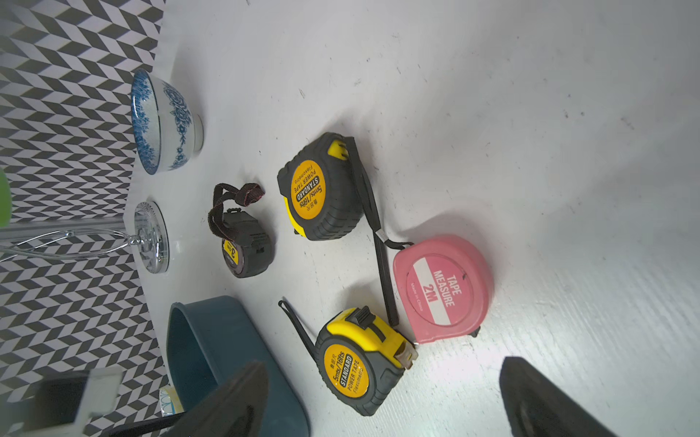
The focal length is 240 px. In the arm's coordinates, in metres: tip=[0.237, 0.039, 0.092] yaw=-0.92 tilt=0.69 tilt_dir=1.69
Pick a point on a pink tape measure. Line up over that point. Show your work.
Pink tape measure: at (441, 289)
Spot straight below the gripper: (437, 306)
Error right in the picture ≈ 0.001 m
Error up in the picture ≈ 0.010 m
Picture right, in the arm's axes = (cos(yaw), sin(yaw)) = (cos(-0.92), sin(-0.92)) = (0.606, -0.796)
Picture up, in the arm's axes = (-sin(yaw), cos(yaw)) = (0.796, 0.606)
Move = error right · picture right + error up · picture up = 0.001 · (0.606, -0.796) + 0.010 · (0.796, 0.606) = (0.009, 0.005) m
New position = tip + move = (0.237, 0.039) + (0.009, 0.005) = (0.246, 0.044) m
Length of the move = √(0.009² + 0.005²) = 0.010 m
Lined up to begin with (within 0.02 m)? 0.010 < 0.02, so yes
